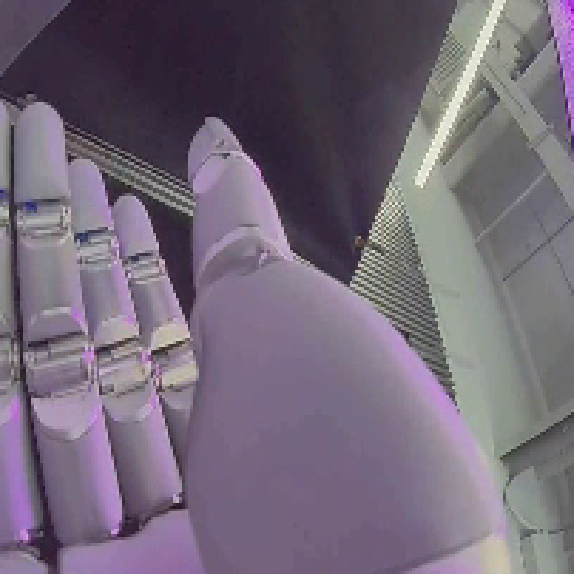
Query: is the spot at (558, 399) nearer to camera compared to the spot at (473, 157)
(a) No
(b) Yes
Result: b
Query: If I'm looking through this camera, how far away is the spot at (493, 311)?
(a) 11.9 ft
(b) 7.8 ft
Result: b
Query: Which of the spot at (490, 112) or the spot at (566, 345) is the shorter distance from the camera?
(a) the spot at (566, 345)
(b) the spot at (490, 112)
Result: a
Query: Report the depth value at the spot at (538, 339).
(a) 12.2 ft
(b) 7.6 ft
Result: b
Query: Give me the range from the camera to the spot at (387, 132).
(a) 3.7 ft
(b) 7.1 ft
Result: a
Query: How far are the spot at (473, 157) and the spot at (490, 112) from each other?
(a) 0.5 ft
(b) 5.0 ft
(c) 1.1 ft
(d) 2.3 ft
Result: c
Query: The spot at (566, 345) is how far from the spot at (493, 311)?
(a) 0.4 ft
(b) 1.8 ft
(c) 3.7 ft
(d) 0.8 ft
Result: b
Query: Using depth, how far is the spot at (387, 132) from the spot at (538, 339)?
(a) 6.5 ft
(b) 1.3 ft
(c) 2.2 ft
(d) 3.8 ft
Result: a
